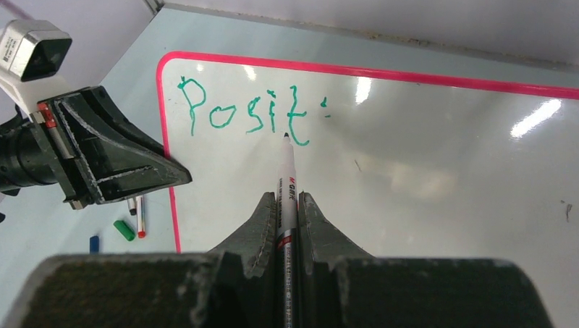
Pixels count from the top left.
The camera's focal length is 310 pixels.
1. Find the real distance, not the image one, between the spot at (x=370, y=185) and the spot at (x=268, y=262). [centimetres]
approx. 17.2 cm
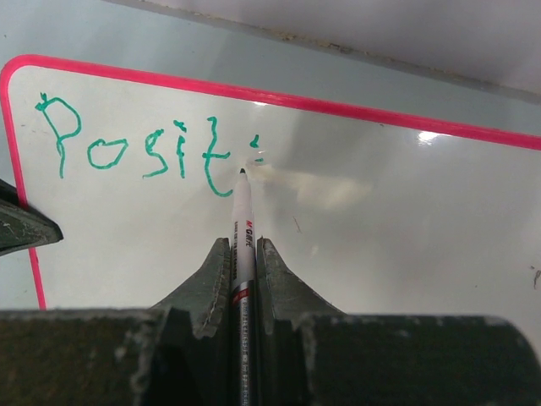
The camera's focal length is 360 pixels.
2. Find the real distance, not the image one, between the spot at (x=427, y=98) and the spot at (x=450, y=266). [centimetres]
approx. 33.7 cm
